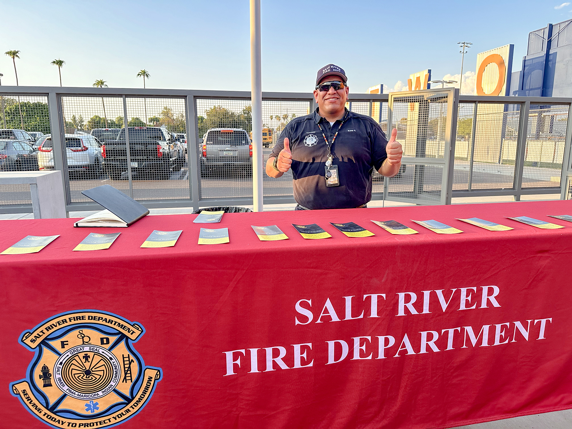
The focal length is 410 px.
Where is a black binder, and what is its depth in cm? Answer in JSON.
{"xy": [117, 203], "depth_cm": 165.2}
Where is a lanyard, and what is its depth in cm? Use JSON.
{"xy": [333, 139], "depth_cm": 225.0}
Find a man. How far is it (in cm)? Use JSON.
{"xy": [333, 150], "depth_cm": 224.4}
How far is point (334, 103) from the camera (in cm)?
220.3
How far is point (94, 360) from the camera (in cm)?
128.0
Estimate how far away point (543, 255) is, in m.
1.521
